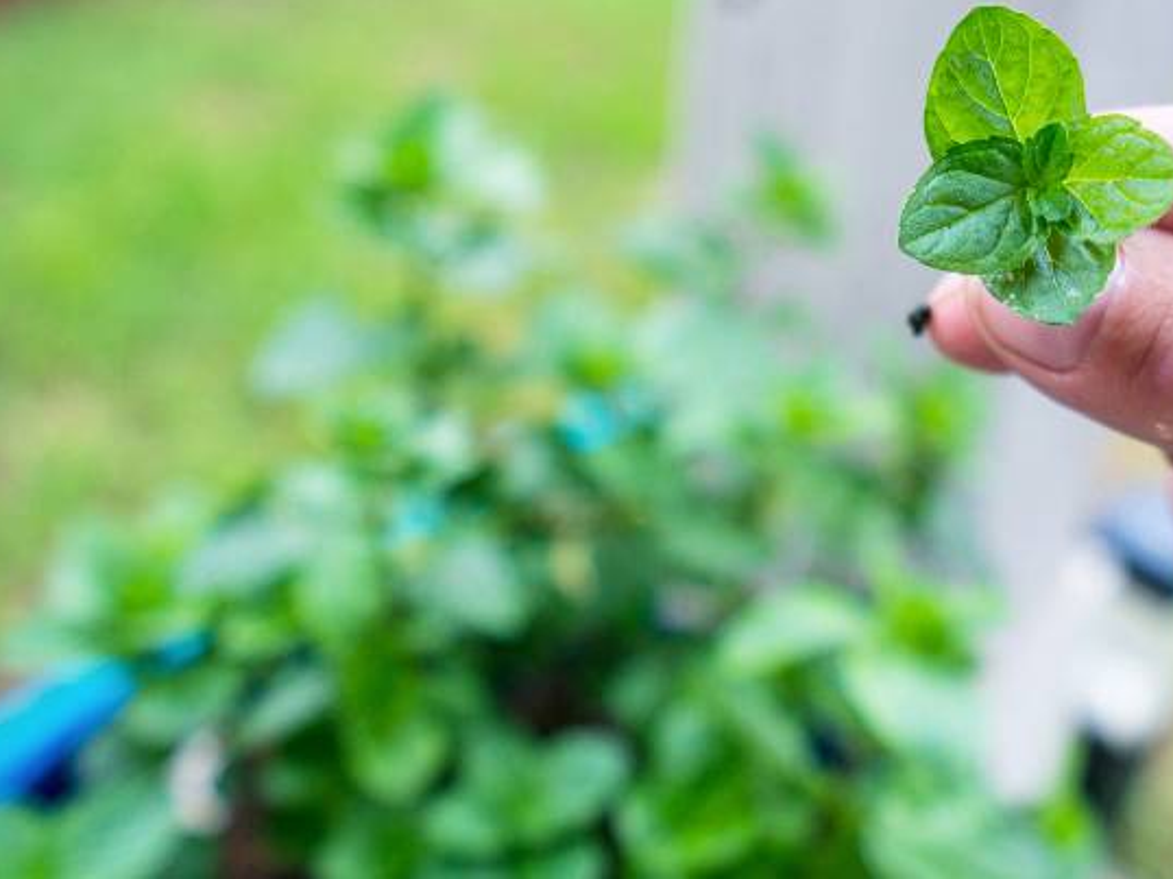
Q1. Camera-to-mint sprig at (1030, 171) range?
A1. about 8.2 inches

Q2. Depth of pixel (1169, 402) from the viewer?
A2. about 9.2 inches

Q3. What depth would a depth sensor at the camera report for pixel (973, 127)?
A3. about 8.3 inches

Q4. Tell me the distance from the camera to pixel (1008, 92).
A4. about 8.1 inches

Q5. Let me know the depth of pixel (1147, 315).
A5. about 8.9 inches

